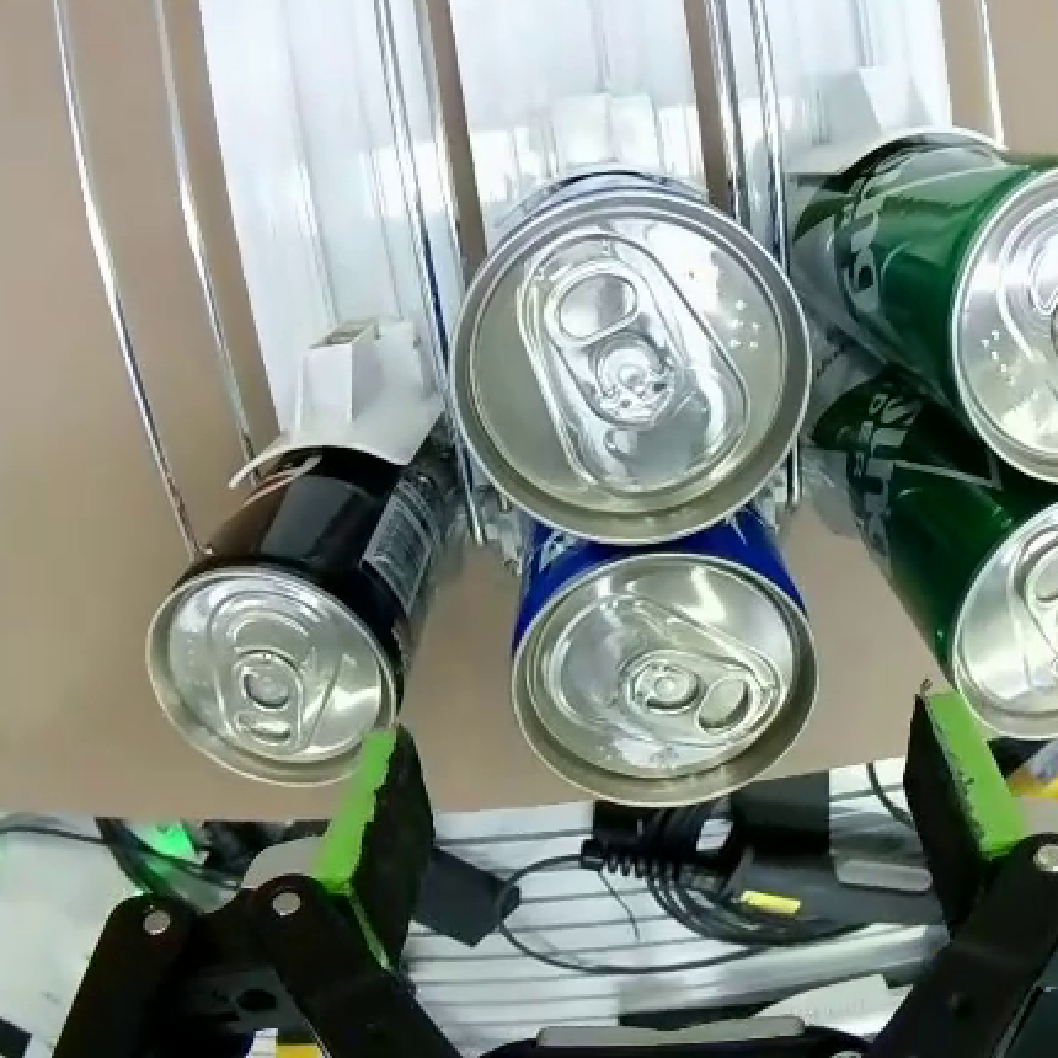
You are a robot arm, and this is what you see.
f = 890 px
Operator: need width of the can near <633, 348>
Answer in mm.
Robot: 51 millimetres
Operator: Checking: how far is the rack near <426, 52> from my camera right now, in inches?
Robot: 8.9 inches
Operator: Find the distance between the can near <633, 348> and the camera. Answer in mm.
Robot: 122 millimetres
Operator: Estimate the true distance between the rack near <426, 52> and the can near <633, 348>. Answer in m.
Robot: 0.155 metres
